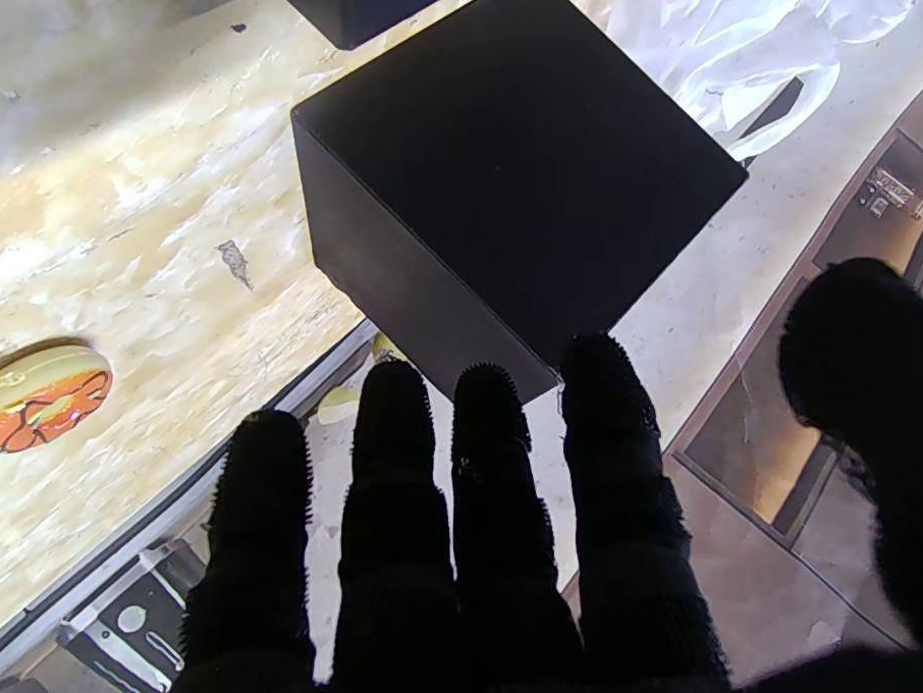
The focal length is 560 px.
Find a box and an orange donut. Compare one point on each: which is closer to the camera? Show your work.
Box: pixel (516, 169), depth: about 22.4 cm
Orange donut: pixel (36, 409), depth: about 19.9 cm
Compare the depths: 19.9 < 22.4
Closer: orange donut
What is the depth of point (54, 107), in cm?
13.7
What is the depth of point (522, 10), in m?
0.25
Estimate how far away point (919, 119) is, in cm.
89.8
